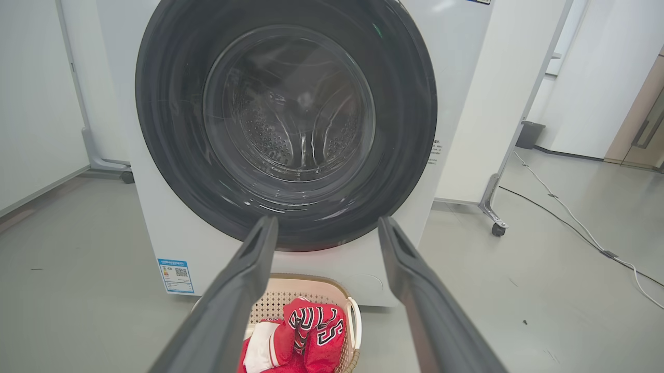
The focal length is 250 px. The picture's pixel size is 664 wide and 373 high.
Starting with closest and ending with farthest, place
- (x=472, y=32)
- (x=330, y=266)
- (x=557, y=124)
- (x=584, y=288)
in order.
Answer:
(x=472, y=32) → (x=330, y=266) → (x=584, y=288) → (x=557, y=124)

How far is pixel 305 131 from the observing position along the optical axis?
43.2cm

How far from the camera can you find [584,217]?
3.815 feet

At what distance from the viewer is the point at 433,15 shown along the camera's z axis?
34.4 cm

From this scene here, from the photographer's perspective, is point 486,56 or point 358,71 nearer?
point 358,71

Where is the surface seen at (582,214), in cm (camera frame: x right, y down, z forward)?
(121.5, 7.9, 119.3)

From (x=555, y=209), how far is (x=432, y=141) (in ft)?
4.148

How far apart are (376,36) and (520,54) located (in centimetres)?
75.4

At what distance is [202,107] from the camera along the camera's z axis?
0.388 metres

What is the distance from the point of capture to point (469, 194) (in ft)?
3.368

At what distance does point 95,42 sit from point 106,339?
102.2 cm

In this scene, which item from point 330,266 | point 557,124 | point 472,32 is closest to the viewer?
point 472,32

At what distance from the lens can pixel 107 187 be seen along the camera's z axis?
95.3 centimetres

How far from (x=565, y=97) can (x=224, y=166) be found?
302.2cm

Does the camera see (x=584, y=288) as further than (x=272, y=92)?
Yes

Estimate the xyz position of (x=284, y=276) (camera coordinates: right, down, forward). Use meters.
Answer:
(-0.100, 0.158, 0.509)

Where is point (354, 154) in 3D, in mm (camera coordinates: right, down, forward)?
(36, -76, 441)

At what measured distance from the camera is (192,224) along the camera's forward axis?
0.472m

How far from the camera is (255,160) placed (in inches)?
17.45

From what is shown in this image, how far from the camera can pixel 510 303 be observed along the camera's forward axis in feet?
2.147

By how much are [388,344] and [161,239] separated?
20.05 inches

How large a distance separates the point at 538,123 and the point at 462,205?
2.105 meters

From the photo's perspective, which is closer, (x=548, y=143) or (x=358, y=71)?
(x=358, y=71)
